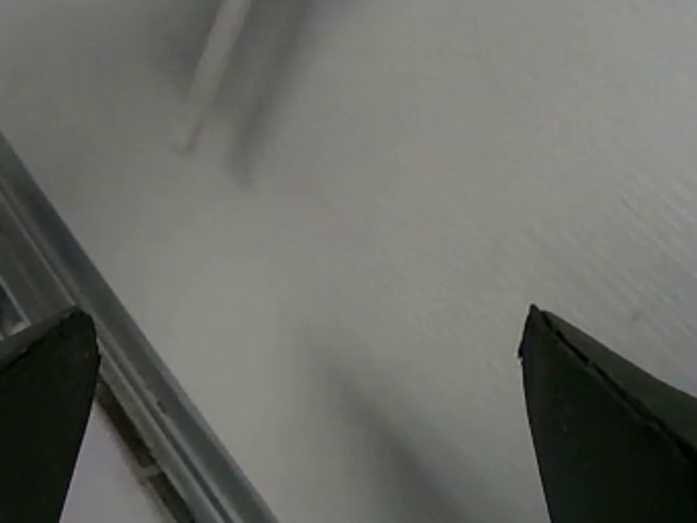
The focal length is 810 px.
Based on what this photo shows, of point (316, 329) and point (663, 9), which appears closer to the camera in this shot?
point (663, 9)

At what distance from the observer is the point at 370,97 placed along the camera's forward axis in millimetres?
253

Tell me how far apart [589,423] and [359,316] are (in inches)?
5.79

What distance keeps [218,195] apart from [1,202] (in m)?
0.139

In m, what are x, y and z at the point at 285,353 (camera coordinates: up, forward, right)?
(-0.031, 0.272, -0.021)

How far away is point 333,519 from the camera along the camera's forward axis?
0.261 m

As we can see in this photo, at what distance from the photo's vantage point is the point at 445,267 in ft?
0.781

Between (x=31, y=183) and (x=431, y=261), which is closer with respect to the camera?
(x=431, y=261)

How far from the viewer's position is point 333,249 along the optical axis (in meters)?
0.261

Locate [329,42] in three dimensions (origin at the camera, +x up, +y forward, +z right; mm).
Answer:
(72, 262, -6)

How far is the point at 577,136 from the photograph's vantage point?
0.708 feet

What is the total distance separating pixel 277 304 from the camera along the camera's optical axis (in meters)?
0.274

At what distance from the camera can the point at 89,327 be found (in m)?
0.145

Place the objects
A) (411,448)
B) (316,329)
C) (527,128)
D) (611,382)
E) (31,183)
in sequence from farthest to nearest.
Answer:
(31,183), (316,329), (411,448), (527,128), (611,382)

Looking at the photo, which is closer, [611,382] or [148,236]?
[611,382]

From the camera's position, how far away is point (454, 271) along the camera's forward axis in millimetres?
237

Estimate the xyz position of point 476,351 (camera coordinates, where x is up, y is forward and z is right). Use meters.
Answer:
(-0.026, 0.232, 0.037)

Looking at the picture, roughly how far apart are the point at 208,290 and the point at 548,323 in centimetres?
17.7

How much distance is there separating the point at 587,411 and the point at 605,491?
12mm

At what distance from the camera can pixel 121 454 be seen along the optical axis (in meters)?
0.315

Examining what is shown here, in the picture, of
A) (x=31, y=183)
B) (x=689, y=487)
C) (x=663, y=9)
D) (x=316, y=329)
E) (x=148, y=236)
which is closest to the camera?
(x=689, y=487)

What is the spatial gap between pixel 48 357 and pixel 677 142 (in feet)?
0.516
